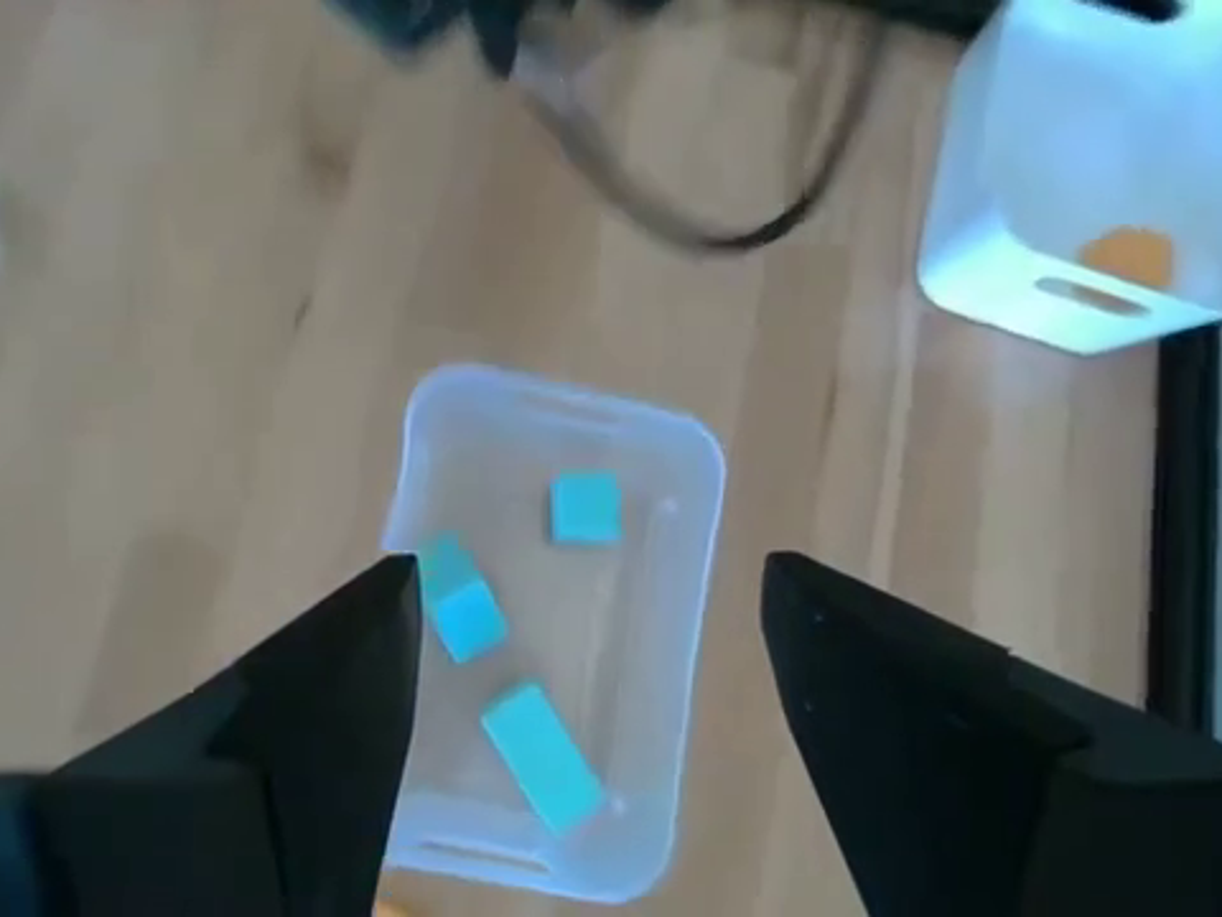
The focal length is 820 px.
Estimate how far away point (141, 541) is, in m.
0.40
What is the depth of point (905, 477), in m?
0.44
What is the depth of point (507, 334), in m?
0.44
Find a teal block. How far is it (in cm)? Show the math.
Location: (523, 724)
Endpoints: (504, 695), (581, 821)
Size in pixels = √((581 - 504)² + (821 - 695)²) = 148 px
Real size ≈ 6.4 cm
Depth = focal length · real size / size in pixels = 820 · 6.4 / 148 = 35.5 cm
